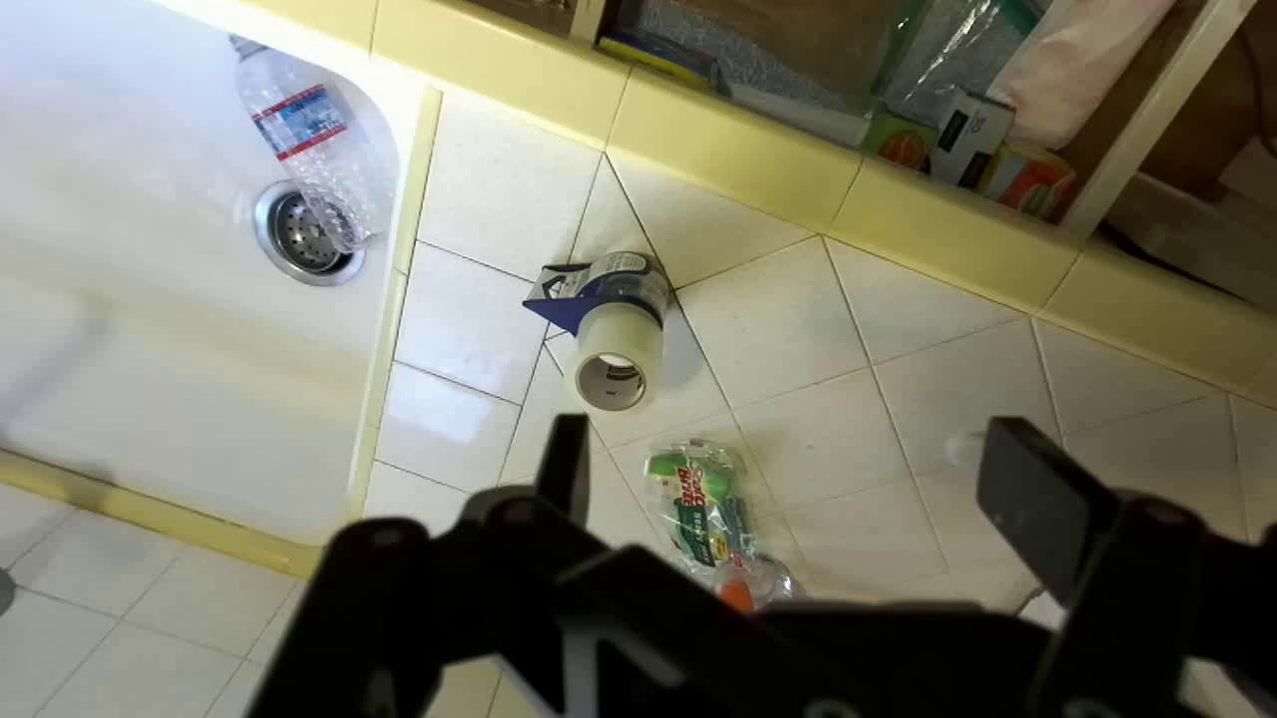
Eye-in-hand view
- To bring the Scotch-Brite package at 693,467 over to the plastic bottle at 303,118, does the robot need to move it down or up in the image?
- up
- is the Scotch-Brite package at 693,467 too wide for a gripper opening of 3 centimetres? Return a boolean.
- true
- The Scotch-Brite package at 693,467 doesn't move. Which way, right or left, does the plastic bottle at 303,118 need to travel in the image to reach it?
- right
